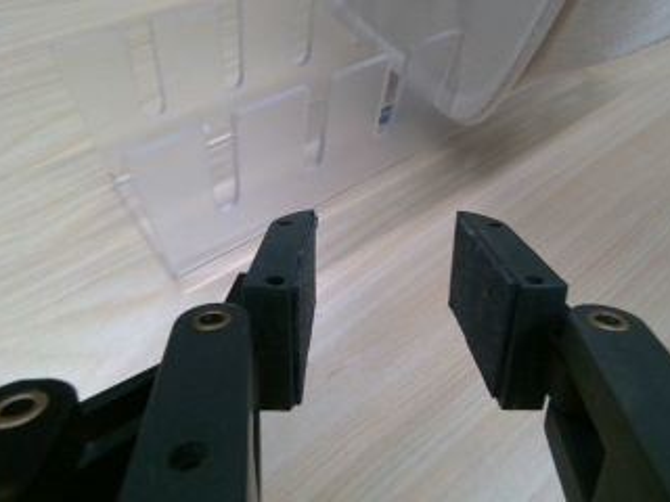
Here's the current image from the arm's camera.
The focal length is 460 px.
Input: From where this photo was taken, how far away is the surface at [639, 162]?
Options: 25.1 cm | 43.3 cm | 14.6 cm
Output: 25.1 cm
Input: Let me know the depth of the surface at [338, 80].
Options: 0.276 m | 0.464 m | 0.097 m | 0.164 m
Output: 0.164 m
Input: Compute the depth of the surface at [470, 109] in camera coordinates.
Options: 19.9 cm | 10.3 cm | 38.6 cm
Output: 19.9 cm
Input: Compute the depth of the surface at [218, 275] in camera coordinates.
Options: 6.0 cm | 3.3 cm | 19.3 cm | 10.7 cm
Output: 19.3 cm
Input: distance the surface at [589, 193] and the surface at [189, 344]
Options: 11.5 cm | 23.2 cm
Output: 23.2 cm
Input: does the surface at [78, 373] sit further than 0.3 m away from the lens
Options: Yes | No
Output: No
